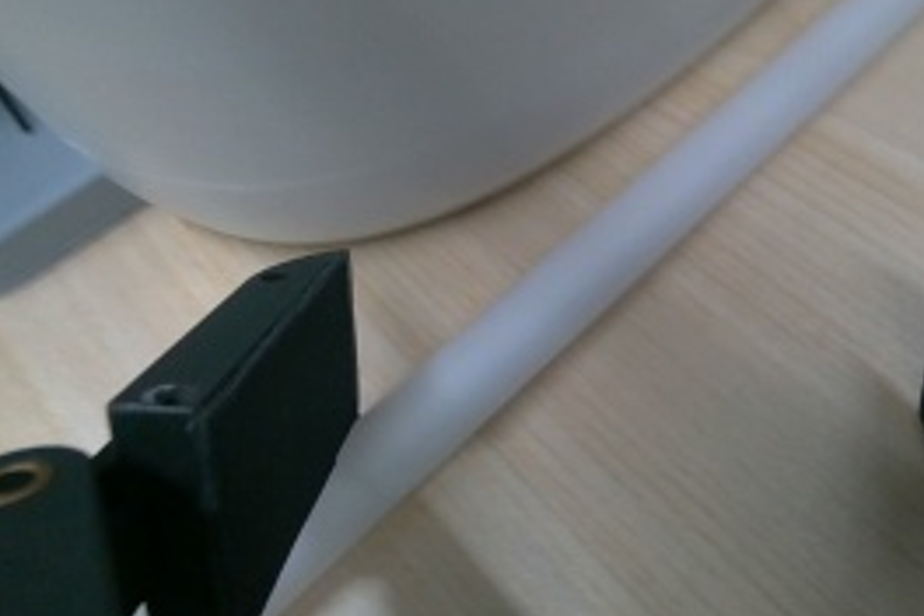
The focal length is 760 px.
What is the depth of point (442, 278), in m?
0.12
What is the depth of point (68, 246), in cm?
12.4
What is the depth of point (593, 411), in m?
0.11
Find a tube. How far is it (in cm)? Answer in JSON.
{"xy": [733, 148], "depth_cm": 12.3}
